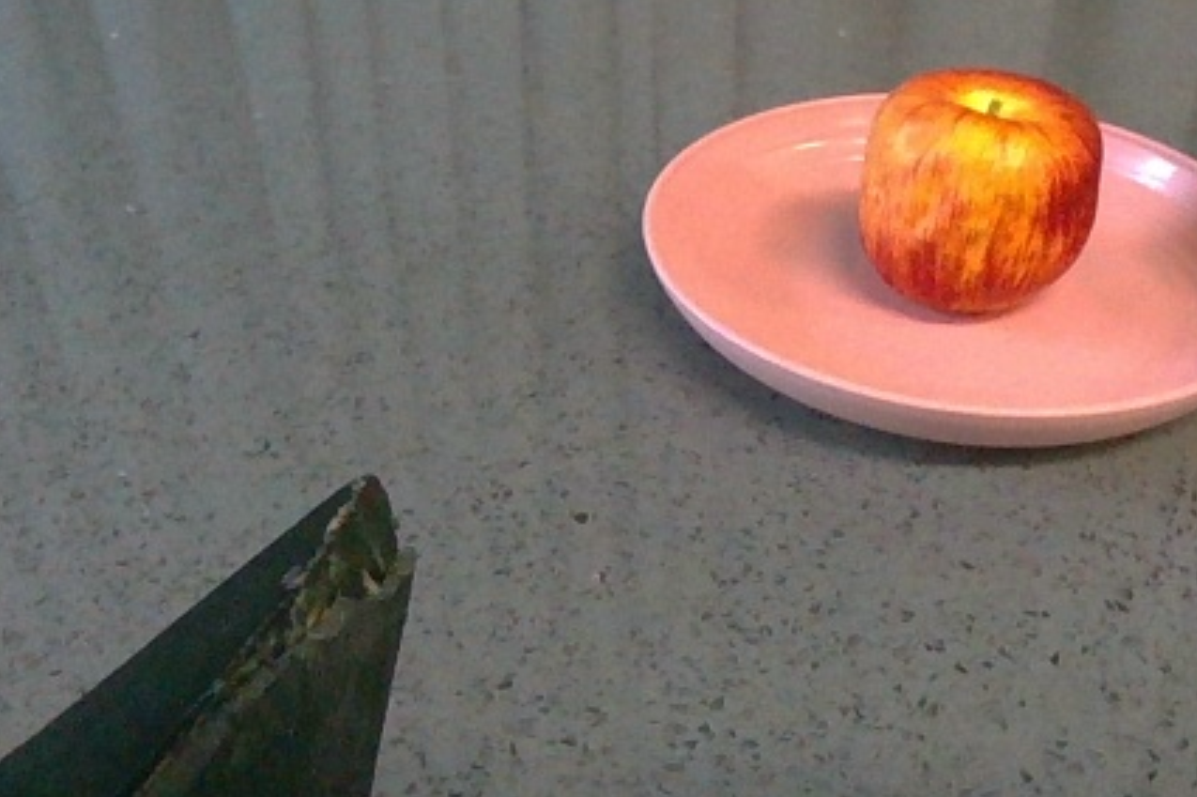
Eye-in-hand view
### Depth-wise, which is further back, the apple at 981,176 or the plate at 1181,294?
The plate.

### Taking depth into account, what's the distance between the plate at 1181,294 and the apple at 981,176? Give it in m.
Approximately 0.091 meters.

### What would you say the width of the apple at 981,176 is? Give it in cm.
Approximately 6.5 centimeters.

